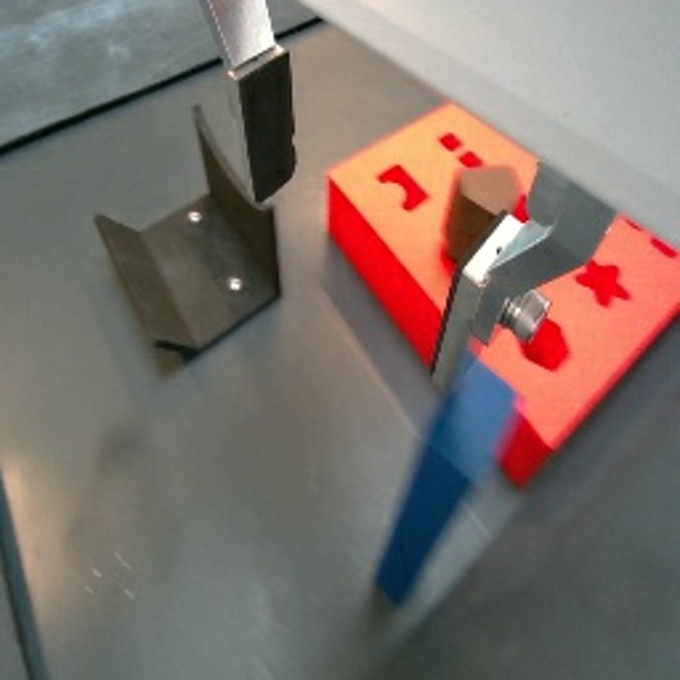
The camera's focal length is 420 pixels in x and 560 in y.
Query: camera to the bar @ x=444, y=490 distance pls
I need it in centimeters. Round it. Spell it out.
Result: fourteen centimetres
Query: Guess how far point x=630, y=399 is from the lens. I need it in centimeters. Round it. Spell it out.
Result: twenty-nine centimetres
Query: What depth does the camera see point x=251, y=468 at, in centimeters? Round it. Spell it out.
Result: twenty-nine centimetres
